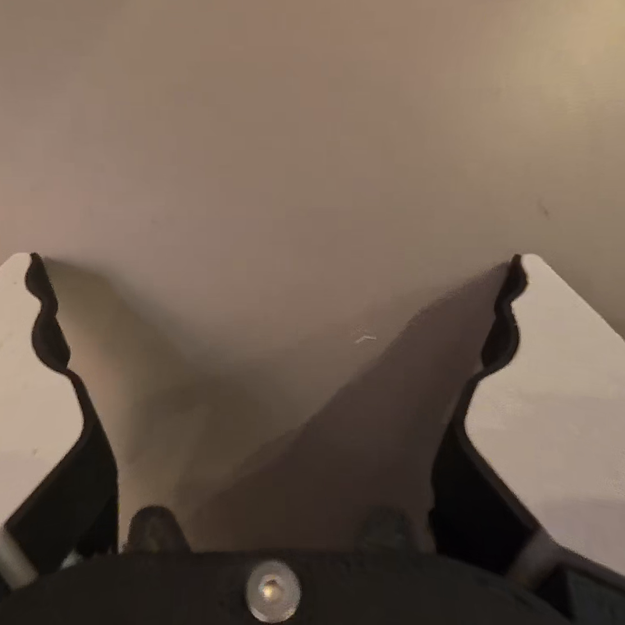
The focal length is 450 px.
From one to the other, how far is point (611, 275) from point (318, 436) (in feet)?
0.33

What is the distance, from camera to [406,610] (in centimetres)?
5.1

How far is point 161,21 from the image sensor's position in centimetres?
12.6

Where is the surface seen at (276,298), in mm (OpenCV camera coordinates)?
(-11, -5, 134)

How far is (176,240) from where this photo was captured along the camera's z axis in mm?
131

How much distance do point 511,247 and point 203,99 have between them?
0.10 metres

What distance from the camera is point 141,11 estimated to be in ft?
0.41

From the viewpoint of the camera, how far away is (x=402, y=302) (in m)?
0.14

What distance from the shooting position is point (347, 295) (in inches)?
5.35

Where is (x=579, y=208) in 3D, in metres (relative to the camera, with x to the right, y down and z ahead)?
(0.079, -0.032, 0.140)

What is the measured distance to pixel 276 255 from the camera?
133 millimetres

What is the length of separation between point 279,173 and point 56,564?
0.11 meters

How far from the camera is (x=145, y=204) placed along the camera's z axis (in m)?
0.13

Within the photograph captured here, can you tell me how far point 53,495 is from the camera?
2.45 inches

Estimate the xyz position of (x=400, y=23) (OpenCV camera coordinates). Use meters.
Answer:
(0.026, -0.088, 0.133)

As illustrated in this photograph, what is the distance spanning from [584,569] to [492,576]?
14mm
